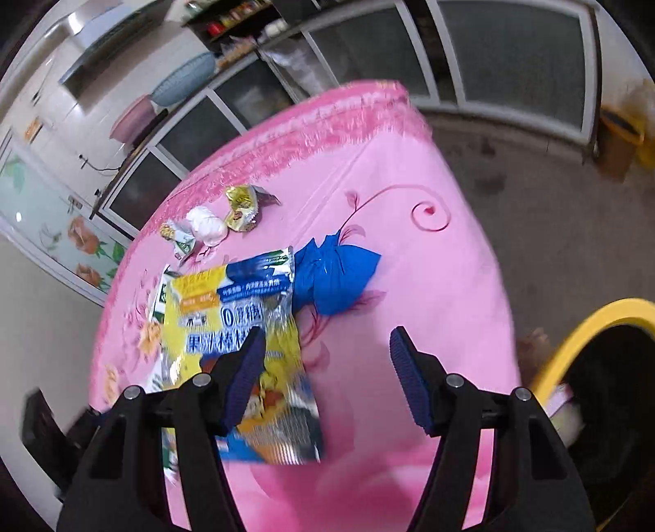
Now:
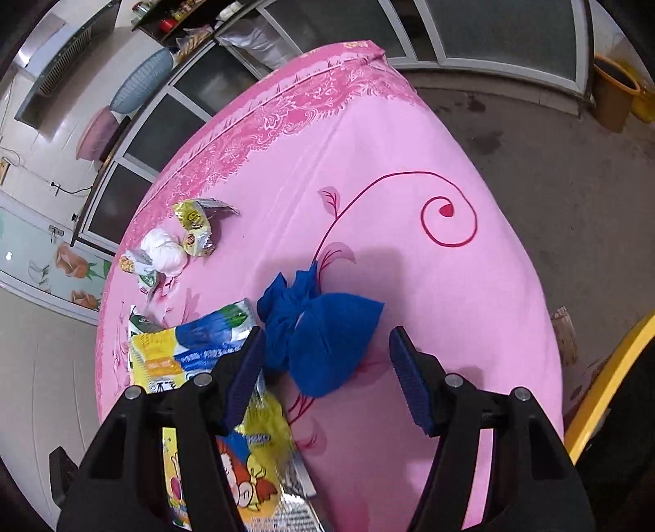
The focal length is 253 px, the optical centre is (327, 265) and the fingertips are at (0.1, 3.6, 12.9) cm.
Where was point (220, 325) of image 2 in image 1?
[265, 264]
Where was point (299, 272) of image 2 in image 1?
[327, 236]
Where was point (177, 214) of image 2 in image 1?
[227, 195]
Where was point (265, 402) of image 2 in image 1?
[286, 326]
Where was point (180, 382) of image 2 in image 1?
[213, 314]
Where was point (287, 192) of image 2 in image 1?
[321, 192]
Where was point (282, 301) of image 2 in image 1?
[313, 253]
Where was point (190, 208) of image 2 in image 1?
[241, 192]
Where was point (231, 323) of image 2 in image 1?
[274, 263]
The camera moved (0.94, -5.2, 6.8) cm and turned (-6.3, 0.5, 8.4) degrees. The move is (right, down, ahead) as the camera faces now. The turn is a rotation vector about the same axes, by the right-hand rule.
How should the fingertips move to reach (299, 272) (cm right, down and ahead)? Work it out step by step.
In image 1: (327, 236)
Lens distortion: small
With the camera's turn undone = (327, 236) rotated by (6.3, -0.5, -8.4) degrees = (318, 208)
Shift in y = 208 − 272 = -64 px
Pixels from centre = 208 − 265 = -57 px
Depth = (focal length × move down − pixels from centre × move ahead) / shift = (253 × (-5.2) − (-57) × 6.8) / (-64) = (-1315.6 − (-387.6)) / (-64) = -928 / (-64) = 14.5 cm
Right of the camera = (x − centre x) × depth / focal length = (299 − 327) × 14.5 / 253 = -1.6 cm
Down from the camera = (y − centre y) × depth / focal length = (272 − 265) × 14.5 / 253 = 0.4 cm
From the fingertips = (right, down, depth) − fingertips = (-1.6, 0.4, 14.5) − (0.1, 3.6, 12.9) = (-1.7, -3.2, 1.6) cm
Between the fingers? no
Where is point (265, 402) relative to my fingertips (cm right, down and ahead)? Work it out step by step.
In image 1: (286, 326)
Lens distortion: too large to triangulate
Estimated depth ≈ 13.7 cm
Right of the camera ≈ -3.9 cm
Down from the camera ≈ 8.5 cm
From the fingertips = (right, down, depth) − fingertips = (-3.9, 8.5, 13.7) − (0.1, 3.6, 12.9) = (-4.0, 4.9, 0.8) cm
Between the fingers? no
